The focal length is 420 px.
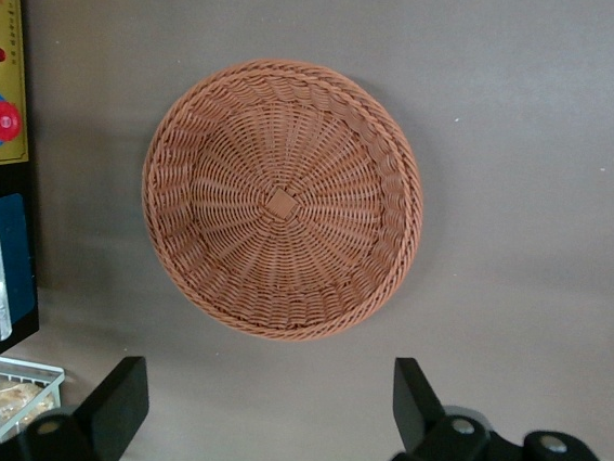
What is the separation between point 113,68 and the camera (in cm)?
46.7

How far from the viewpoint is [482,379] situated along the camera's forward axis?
0.505 metres

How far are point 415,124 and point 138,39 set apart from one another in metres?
0.312

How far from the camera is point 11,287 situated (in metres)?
0.470

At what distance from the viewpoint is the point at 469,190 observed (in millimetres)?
442

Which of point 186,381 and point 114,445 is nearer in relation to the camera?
point 114,445

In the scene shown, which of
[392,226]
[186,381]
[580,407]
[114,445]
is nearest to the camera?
[114,445]

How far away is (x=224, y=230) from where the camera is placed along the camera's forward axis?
0.490 metres

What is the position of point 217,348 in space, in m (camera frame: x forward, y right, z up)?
(0.557, -0.119, -0.157)

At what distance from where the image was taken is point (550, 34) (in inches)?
15.26

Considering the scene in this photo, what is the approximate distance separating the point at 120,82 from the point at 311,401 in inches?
18.00

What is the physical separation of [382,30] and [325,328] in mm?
310

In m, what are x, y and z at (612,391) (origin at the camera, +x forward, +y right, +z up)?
(0.482, 0.351, -0.184)

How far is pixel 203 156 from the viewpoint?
0.468 m

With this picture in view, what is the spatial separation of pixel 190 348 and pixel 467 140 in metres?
0.430

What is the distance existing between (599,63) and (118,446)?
1.557ft

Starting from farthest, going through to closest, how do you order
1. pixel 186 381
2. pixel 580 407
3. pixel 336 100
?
1. pixel 186 381
2. pixel 580 407
3. pixel 336 100

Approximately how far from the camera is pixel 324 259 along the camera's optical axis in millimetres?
481

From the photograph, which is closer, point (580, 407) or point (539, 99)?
point (539, 99)

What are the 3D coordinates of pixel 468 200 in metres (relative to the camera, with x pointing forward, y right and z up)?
(0.445, 0.171, 0.032)

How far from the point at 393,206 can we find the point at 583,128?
0.197m

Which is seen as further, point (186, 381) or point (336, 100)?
point (186, 381)

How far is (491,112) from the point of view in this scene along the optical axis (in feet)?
1.365
